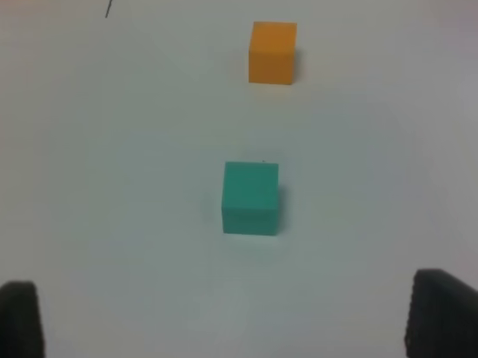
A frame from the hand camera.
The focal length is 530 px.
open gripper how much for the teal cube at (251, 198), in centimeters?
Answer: 4.2
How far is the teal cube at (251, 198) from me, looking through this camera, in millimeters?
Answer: 387
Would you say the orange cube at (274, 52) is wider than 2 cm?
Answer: Yes.
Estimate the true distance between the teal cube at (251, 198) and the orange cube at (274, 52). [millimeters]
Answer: 157
